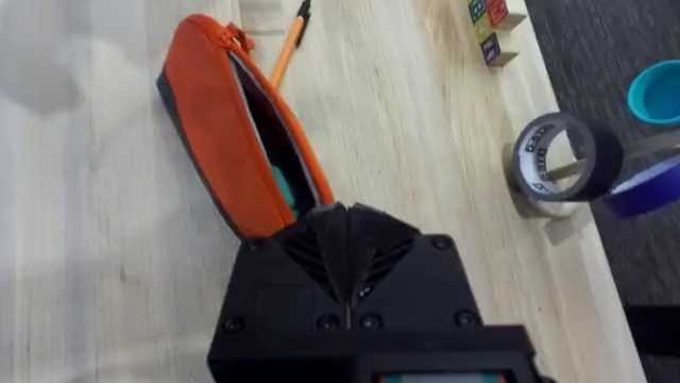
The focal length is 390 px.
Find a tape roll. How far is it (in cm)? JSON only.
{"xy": [602, 150], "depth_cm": 37.2}
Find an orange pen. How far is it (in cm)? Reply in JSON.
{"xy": [295, 32], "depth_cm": 41.7}
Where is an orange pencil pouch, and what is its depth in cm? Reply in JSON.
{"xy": [237, 126], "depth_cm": 28.7}
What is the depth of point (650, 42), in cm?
210.2
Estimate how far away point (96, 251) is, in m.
0.31
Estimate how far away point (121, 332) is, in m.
0.30
